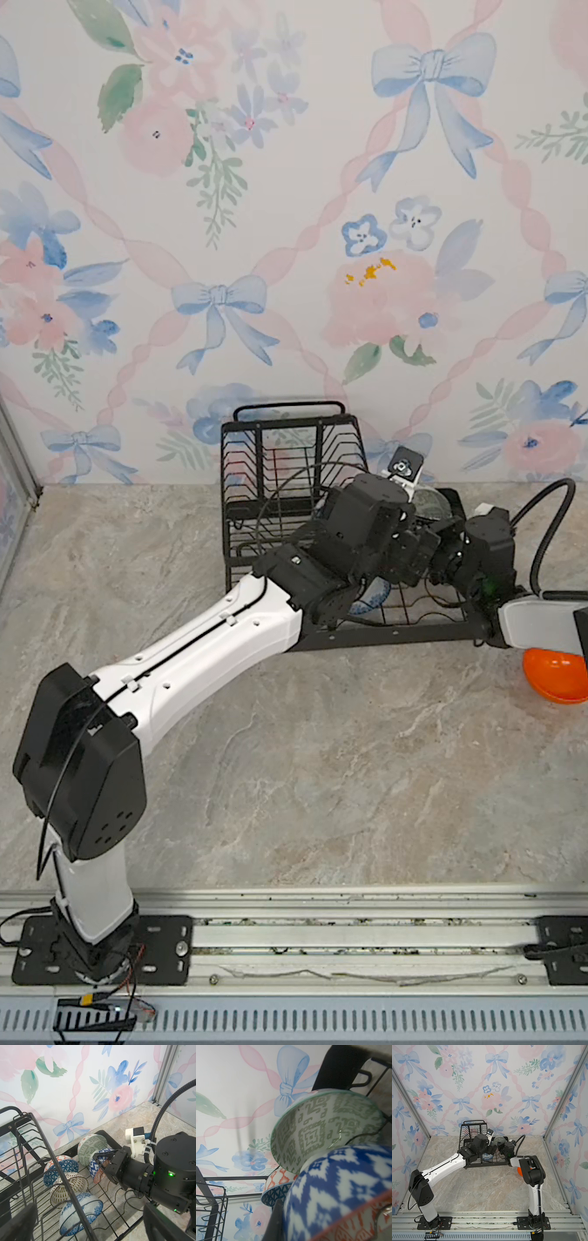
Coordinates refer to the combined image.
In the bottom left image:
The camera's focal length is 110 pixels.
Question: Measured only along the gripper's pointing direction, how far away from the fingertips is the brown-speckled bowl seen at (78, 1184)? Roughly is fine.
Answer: 18 centimetres

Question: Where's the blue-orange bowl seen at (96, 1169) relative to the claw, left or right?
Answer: right

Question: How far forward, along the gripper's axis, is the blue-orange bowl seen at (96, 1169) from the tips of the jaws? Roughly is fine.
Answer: 18 centimetres

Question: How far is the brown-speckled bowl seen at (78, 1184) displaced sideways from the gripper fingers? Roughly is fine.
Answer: left: 3 centimetres

